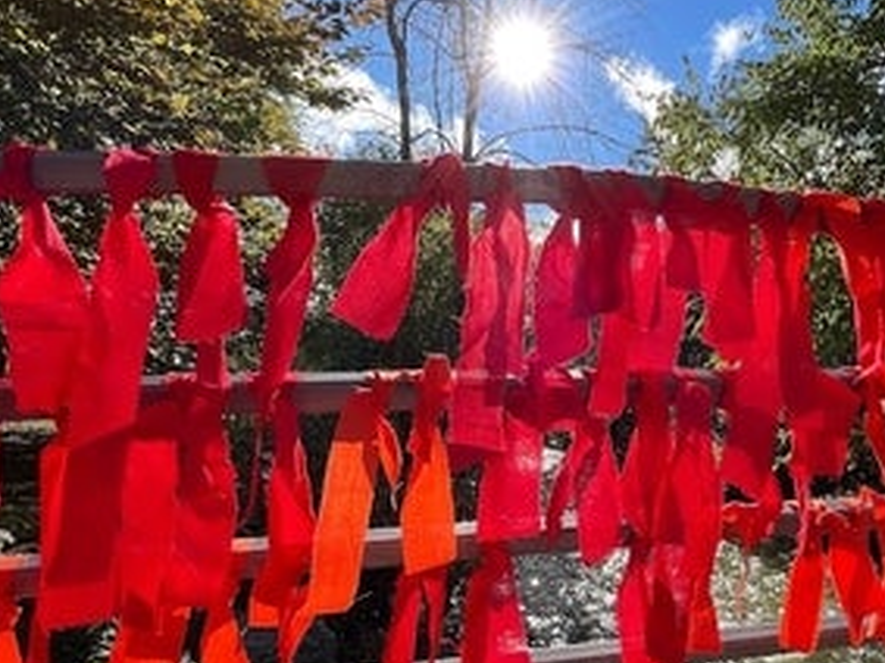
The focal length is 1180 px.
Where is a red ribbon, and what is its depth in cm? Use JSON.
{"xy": [492, 323], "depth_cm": 118.9}
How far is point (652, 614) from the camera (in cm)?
131.3
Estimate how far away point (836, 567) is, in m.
1.484
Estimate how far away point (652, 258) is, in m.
1.230
